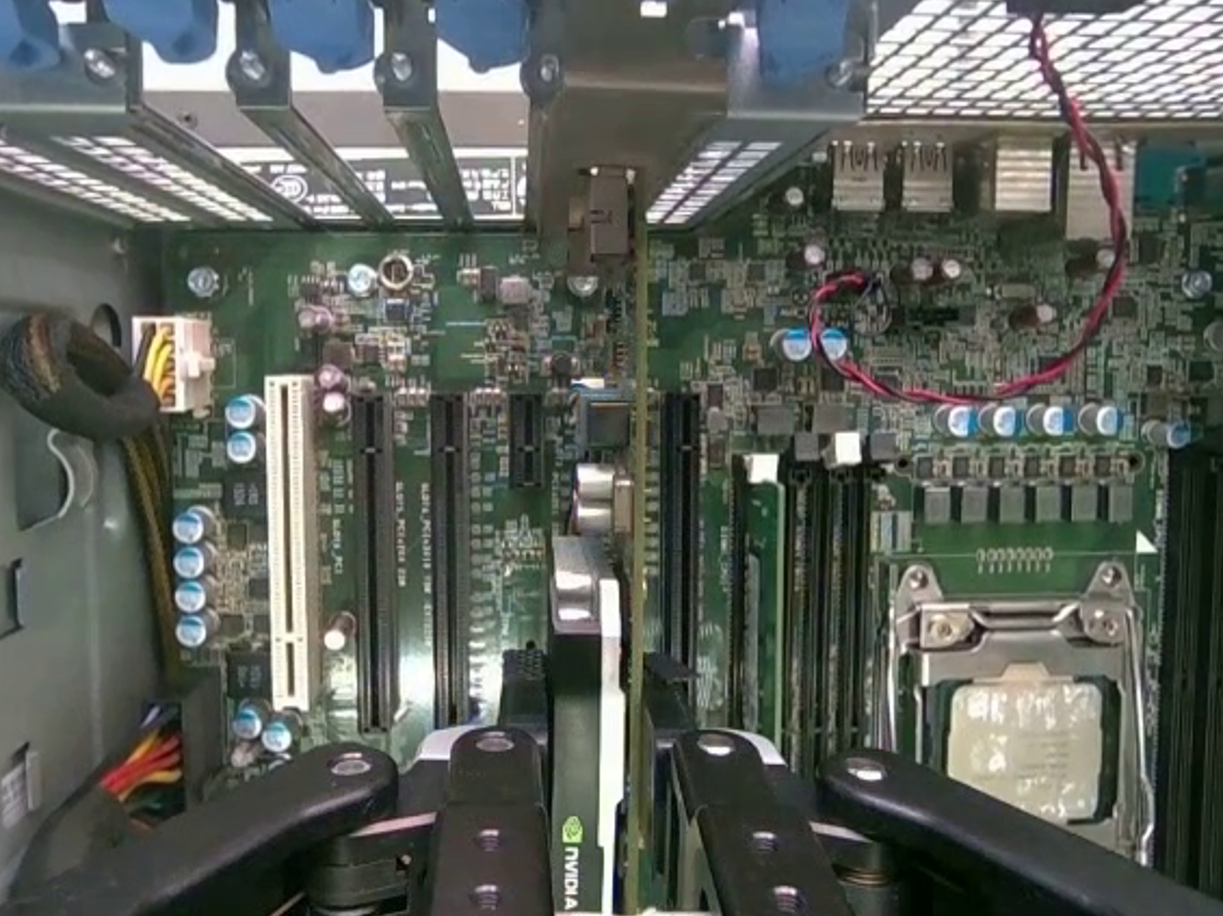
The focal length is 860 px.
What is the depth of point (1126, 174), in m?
0.202
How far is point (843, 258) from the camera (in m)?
0.229
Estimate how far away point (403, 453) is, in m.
0.228
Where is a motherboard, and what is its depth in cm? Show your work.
Position in the image: (925, 583)
Edges: (175, 422), (1168, 514)
Apparent size = √((1168 - 175)² + (514 - 422)²) = 997 px
Actual size ≈ 27.5 cm
Depth = focal length · actual size / apparent size = 860 · 27.5 / 997 = 23.7 cm
